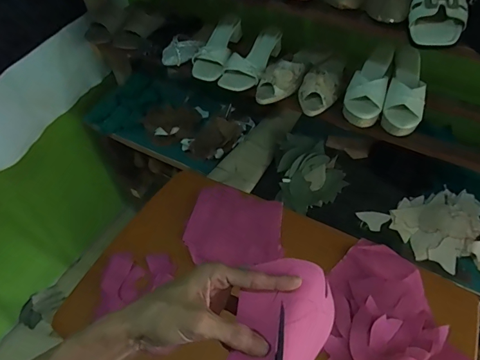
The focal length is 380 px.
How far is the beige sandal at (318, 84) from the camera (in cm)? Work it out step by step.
Opposite edges: (344, 62), (301, 110)
Real span ≈ 15.3 cm
Span in the image = √((344 - 301)² + (110 - 62)²) = 64 px
Distance from the camera = focal length · real span / span in the image = 380 · 15.3 / 64 = 90.8 cm
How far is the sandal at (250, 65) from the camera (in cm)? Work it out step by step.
Opposite edges: (273, 27), (230, 90)
Real span ≈ 19.6 cm
Span in the image = √((273 - 230)² + (90 - 27)²) = 76 px
Distance from the camera = focal length · real span / span in the image = 380 · 19.6 / 76 = 98.0 cm
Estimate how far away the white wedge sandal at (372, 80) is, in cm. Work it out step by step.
Opposite edges: (382, 43), (361, 127)
Real span ≈ 20.0 cm
Span in the image = √((382 - 361)² + (127 - 43)²) = 87 px
Distance from the camera = focal length · real span / span in the image = 380 · 20.0 / 87 = 87.4 cm
